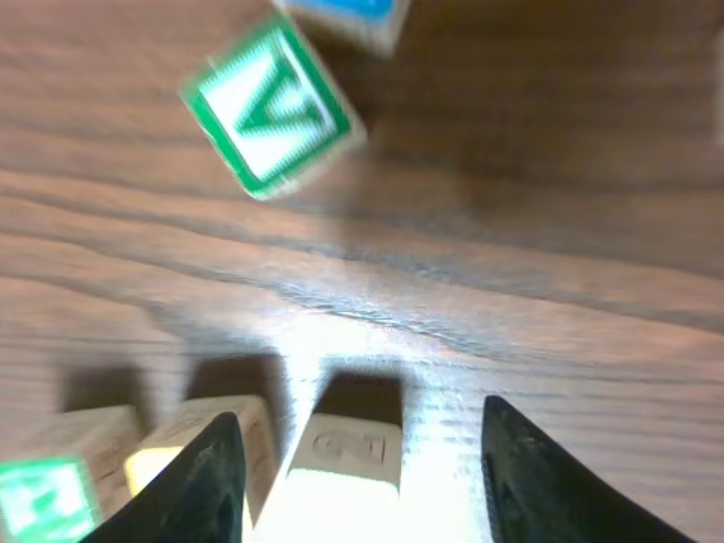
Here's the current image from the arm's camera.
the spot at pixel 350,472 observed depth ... 12.9 cm
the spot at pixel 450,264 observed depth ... 14.2 cm
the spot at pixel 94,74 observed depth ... 14.1 cm
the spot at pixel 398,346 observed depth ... 14.9 cm
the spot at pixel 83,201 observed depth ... 15.0 cm
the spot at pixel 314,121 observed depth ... 10.8 cm
